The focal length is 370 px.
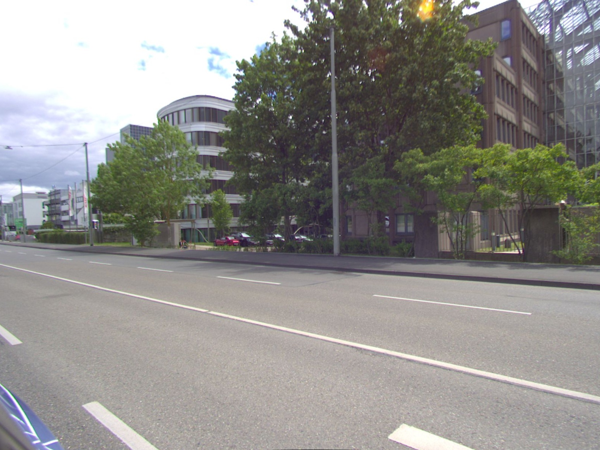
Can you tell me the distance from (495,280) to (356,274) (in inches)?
168

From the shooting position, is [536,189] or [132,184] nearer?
[536,189]

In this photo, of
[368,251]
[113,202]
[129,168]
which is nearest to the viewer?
[368,251]

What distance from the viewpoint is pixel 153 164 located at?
3109 cm

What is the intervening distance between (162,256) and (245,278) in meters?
12.3

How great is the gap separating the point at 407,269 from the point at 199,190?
79.5 ft

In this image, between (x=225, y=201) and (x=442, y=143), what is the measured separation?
3387 centimetres

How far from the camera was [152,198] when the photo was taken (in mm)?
29127

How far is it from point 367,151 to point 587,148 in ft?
193

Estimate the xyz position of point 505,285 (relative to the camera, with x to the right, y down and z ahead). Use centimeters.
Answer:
(517, 147, 917)

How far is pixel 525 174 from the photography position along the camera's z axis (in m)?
12.8

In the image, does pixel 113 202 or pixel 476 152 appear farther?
pixel 113 202

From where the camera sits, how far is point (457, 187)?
539 inches

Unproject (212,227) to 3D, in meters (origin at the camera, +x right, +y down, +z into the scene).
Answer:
(-12.95, 0.28, 55.97)

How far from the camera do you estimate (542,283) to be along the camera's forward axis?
8806 millimetres

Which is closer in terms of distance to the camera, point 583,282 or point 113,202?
point 583,282

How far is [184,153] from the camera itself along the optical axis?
3083 centimetres

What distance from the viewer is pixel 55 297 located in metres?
9.21

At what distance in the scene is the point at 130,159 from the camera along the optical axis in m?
30.8

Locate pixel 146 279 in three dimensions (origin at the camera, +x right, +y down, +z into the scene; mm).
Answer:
(-4931, 1714, 12266)

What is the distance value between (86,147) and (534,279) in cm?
4086

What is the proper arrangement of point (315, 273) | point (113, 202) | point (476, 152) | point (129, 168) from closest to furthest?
1. point (315, 273)
2. point (476, 152)
3. point (129, 168)
4. point (113, 202)

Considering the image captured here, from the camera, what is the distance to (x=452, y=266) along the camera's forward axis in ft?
39.6
